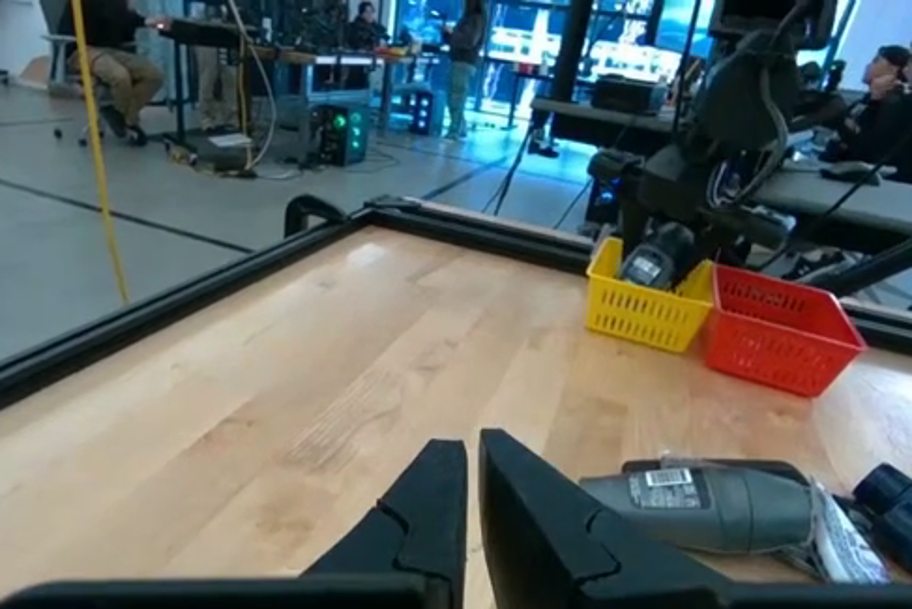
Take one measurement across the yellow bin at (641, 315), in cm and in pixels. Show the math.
True size: about 10.4 cm
Edges: (589, 281), (709, 311)
Size in pixels = sqrt((709 - 589)^2 + (311 - 281)^2) = 124 px
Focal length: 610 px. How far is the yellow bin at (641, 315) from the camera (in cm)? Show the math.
Depth = focal length * true size / size in pixels = 610 * 10.4 / 124 = 51.2 cm
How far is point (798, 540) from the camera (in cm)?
31.0
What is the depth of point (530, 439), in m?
0.407
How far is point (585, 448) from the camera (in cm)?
40.6
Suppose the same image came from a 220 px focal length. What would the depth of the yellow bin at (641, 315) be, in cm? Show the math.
Depth = focal length * true size / size in pixels = 220 * 10.4 / 124 = 18.5 cm
